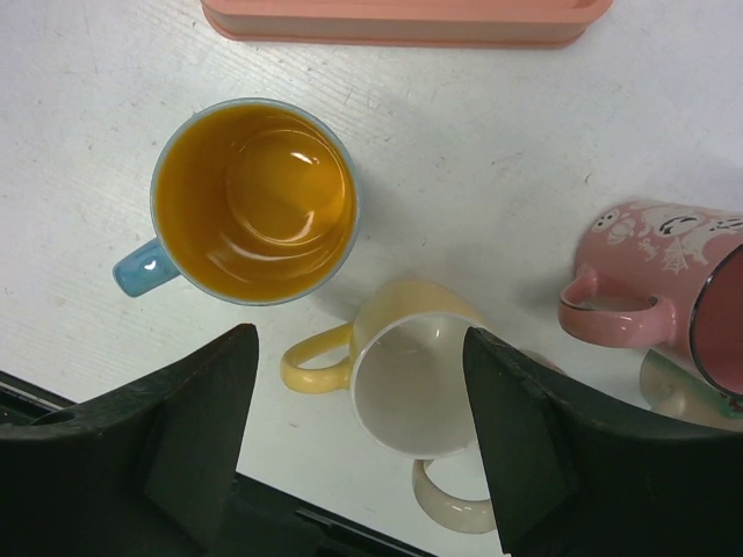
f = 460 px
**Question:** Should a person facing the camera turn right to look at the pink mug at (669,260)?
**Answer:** no

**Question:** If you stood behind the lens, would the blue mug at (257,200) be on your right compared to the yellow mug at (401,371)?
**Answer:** no

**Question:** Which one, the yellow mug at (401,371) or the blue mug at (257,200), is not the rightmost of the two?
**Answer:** the blue mug

